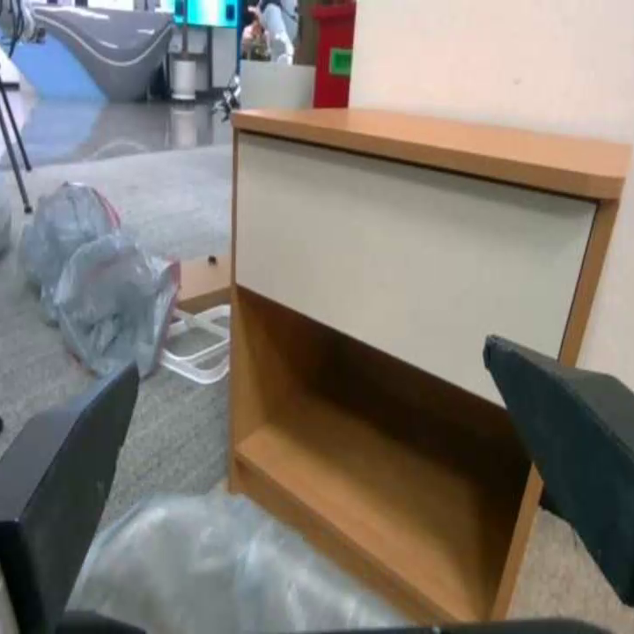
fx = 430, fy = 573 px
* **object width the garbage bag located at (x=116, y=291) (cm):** 24
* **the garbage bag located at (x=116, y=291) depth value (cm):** 96
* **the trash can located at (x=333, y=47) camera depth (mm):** 922
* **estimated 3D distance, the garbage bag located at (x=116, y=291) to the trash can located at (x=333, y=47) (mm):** 622
